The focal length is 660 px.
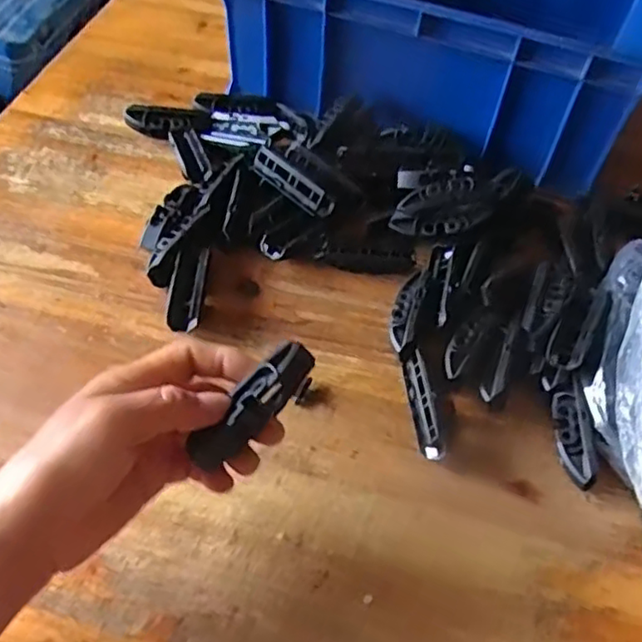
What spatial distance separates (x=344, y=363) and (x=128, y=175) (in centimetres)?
24.3

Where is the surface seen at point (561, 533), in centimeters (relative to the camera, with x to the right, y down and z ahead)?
(13.3, 11.7, 36.2)

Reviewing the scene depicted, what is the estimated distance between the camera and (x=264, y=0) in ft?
1.664

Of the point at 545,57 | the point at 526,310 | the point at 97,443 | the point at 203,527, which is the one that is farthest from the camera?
the point at 545,57

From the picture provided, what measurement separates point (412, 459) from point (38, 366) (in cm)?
23.4

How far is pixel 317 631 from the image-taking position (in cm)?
31.8

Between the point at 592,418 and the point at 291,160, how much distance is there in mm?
278

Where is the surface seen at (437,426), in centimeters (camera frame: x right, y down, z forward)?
(6.7, 6.1, 38.2)

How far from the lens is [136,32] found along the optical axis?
641mm

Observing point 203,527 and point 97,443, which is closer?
point 97,443

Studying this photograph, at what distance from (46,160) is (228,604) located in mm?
381

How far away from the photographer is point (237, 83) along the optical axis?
1.906ft

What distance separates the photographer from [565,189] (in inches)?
21.18

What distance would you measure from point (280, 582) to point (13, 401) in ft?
0.624

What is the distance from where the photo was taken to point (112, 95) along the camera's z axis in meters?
0.588

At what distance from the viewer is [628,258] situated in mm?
447

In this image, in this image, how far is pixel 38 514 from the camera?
25.8cm

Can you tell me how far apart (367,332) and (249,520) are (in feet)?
0.492

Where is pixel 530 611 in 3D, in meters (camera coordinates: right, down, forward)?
(0.106, 0.147, 0.332)

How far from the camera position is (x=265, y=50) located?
1.783 feet

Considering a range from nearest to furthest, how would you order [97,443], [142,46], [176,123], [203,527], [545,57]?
1. [97,443]
2. [203,527]
3. [545,57]
4. [176,123]
5. [142,46]

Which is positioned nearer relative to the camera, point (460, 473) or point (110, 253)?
point (460, 473)

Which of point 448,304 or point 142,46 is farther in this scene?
point 142,46
